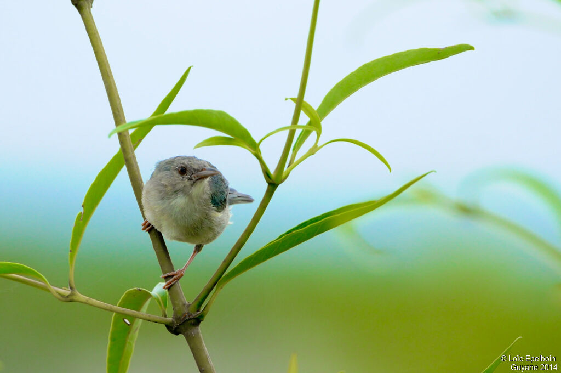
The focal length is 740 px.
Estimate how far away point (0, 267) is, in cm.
26.6
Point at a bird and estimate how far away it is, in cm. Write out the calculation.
Location: (188, 204)
Opposite edges: (167, 288), (195, 157)
Size in the image = sqrt((195 - 167)^2 + (288 - 157)^2) = 134 px
Real size: about 7.5 cm
Distance from the camera = focal length * real size / size in the image = 740 * 7.5 / 134 = 41.4 cm
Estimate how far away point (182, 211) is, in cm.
40.3
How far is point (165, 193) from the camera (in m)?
0.40
